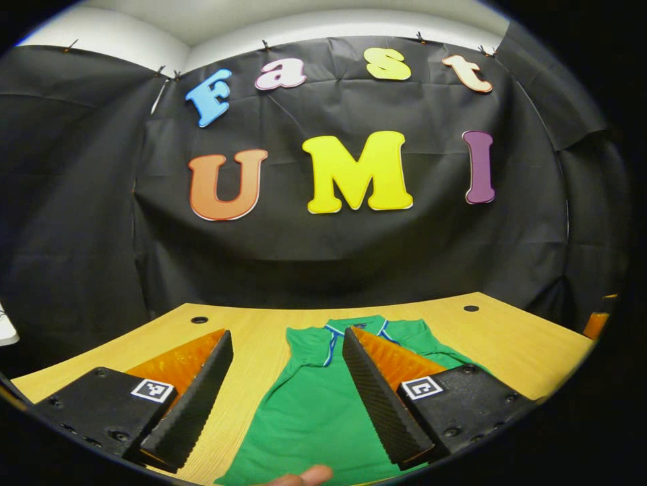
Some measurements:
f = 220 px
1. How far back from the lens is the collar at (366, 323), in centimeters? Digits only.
53.5
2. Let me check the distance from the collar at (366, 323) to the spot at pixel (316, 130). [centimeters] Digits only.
68.6
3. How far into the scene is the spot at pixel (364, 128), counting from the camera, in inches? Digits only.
23.6
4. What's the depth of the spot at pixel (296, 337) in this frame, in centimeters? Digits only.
47.2
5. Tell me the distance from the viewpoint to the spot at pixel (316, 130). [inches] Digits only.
24.8
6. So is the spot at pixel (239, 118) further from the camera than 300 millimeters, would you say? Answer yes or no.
Yes
